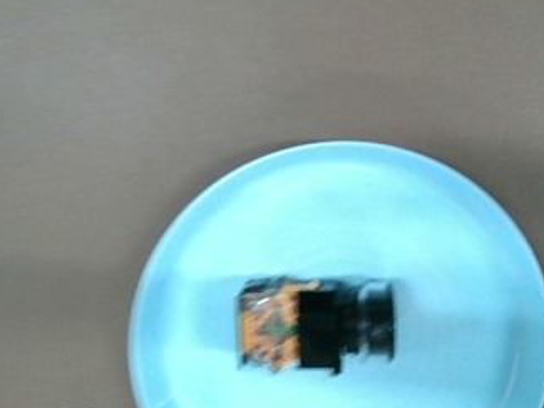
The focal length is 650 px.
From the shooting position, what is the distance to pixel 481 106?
0.938ft

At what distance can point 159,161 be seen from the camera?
0.982ft

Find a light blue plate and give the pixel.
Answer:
[200,234]

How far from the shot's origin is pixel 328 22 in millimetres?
286

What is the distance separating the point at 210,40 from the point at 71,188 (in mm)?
92

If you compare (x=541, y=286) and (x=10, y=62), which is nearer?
(x=541, y=286)

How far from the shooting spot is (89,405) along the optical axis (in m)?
0.316

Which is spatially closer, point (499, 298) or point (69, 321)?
point (499, 298)

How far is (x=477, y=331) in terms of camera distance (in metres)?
0.291

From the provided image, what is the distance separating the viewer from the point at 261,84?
11.49 inches

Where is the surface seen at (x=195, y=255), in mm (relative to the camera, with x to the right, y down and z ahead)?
(-34, 23, 294)

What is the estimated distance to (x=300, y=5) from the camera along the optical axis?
0.286 meters

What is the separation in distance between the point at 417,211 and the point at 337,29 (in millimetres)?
89

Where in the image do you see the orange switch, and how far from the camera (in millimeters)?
(312, 321), 272 millimeters

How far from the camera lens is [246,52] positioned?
0.953 ft

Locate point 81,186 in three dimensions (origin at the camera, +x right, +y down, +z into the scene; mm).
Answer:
(-86, -8, 303)

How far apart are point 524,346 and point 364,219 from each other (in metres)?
0.093

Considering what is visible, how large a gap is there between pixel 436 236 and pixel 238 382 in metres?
0.113
